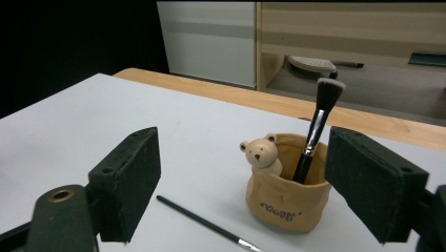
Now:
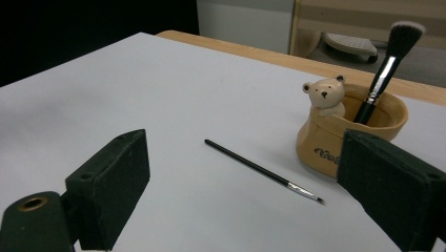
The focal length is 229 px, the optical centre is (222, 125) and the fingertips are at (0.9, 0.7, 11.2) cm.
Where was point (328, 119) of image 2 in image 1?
[266, 177]
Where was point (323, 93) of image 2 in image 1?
[256, 156]
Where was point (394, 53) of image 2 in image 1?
[323, 107]
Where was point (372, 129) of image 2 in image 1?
[306, 188]
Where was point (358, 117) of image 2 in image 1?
[297, 170]
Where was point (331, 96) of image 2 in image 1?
[265, 157]
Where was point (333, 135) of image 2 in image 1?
[274, 192]
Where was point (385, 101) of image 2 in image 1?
[321, 151]
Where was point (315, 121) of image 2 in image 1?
[256, 178]
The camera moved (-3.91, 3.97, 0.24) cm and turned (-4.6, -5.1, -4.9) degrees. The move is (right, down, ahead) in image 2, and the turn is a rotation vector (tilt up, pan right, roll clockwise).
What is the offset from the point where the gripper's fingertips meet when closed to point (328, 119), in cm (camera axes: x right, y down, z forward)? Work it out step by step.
Same point in image 1: (266, 177)
Lens distortion: small
With the camera's turn undone = (266, 177) rotated by (4.6, 5.1, 4.9) degrees = (283, 163)
Shift in x = 283 − 328 = -45 px
Pixels from centre = 283 − 222 = 61 px
Depth = (focal length × move right − pixels from centre × move ahead) ÷ shift = (229 × (-3.91) − 61 × 0.24) ÷ (-45) = (-895.39 − 14.64) ÷ (-45) = -910.03 ÷ (-45) = 20.2 cm
Right of the camera = (x − centre x) × depth ÷ focal length = (328 − 222) × 20.2 ÷ 229 = 9.4 cm
Down from the camera = (y − centre y) × depth ÷ focal length = (119 − 125) × 20.2 ÷ 229 = -0.5 cm
From the fingertips = (right, down, depth) − fingertips = (9.4, -0.5, 20.2) − (0.9, 0.7, 11.2) = (8.5, -1.2, 9.0) cm
Between the fingers? no
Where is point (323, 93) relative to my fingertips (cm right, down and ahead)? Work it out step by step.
Same point in image 1: (256, 156)
Lens distortion: small
With the camera's turn undone = (256, 156) rotated by (4.6, 5.1, 4.9) degrees = (275, 141)
Shift in x = 275 − 323 = -48 px
Pixels from centre = 275 − 222 = 53 px
Depth = (focal length × move right − pixels from centre × move ahead) ÷ shift = (229 × (-3.91) − 53 × 0.24) ÷ (-48) = (-895.39 − 12.72) ÷ (-48) = -908.11 ÷ (-48) = 18.9 cm
Right of the camera = (x − centre x) × depth ÷ focal length = (323 − 222) × 18.9 ÷ 229 = 8.3 cm
Down from the camera = (y − centre y) × depth ÷ focal length = (93 − 125) × 18.9 ÷ 229 = -2.6 cm
From the fingertips = (right, down, depth) − fingertips = (8.3, -2.6, 18.9) − (0.9, 0.7, 11.2) = (7.4, -3.3, 7.7) cm
Between the fingers? no
